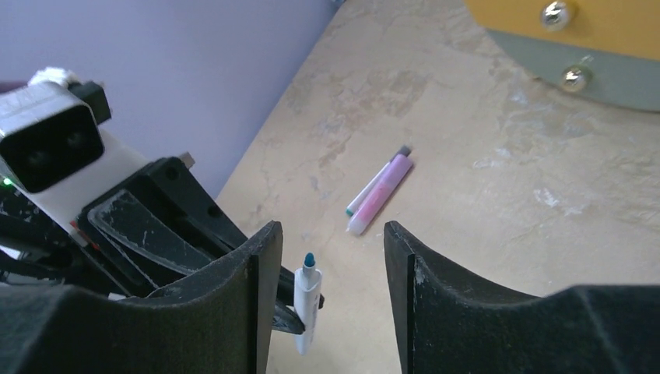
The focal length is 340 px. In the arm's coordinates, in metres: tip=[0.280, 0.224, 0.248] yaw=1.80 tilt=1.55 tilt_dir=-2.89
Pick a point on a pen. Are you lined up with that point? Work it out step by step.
Pen: at (404, 151)
Spot straight below the gripper: (502, 334)
Gap right in the image ≈ -0.055 m
Gap up in the image ≈ 0.240 m
Image right, in the arm's axes = (cos(yaw), sin(yaw)) = (cos(1.80), sin(1.80)) = (-0.227, 0.974)
Image up, in the arm's axes = (-sin(yaw), cos(yaw)) = (-0.974, -0.227)
Move = gap right × image right + gap up × image up = -0.055 × (-0.227, 0.974) + 0.240 × (-0.974, -0.227) = (-0.221, -0.108) m
Goal = tip + move = (0.280, 0.224) + (-0.221, -0.108) = (0.059, 0.116) m
Length of the move = √((-0.221)² + (-0.108)²) = 0.246 m
Lined up (within 0.02 m)? 0.246 ≥ 0.02, so no
